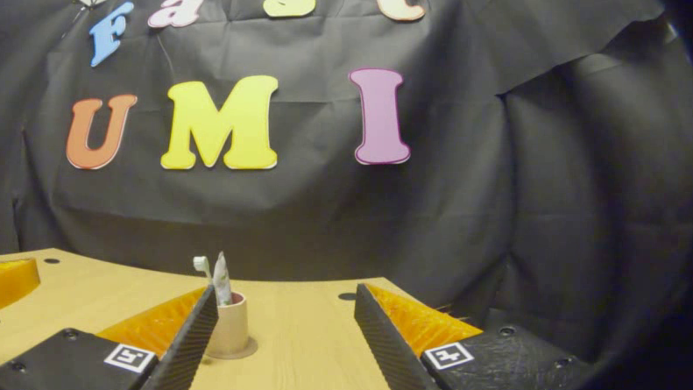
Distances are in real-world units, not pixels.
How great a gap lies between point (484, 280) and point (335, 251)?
0.497 metres

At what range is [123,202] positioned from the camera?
25.58 inches

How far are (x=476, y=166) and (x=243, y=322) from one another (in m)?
0.737

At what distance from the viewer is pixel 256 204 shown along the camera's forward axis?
2.342 feet

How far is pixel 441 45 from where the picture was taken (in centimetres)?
76.7

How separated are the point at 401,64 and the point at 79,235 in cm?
123.4

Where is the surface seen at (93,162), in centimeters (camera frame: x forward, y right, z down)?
(65.3, -84.3, -10.0)

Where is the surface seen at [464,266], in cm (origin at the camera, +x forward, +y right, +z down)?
(77.0, 36.4, 24.8)

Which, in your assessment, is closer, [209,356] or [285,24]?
[209,356]

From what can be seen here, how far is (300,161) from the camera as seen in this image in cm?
72.9

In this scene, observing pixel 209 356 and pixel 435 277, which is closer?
pixel 209 356

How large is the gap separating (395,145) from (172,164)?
0.639 meters

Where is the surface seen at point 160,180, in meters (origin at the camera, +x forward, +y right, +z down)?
(0.682, -0.532, -0.037)

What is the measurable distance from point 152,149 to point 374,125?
66.8 centimetres

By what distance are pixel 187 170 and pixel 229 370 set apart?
61.8cm

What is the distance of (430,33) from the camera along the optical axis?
2.478 feet

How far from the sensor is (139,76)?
704 millimetres

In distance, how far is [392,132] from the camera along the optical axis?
0.737m

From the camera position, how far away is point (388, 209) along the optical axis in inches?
29.89

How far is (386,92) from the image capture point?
74.2 centimetres
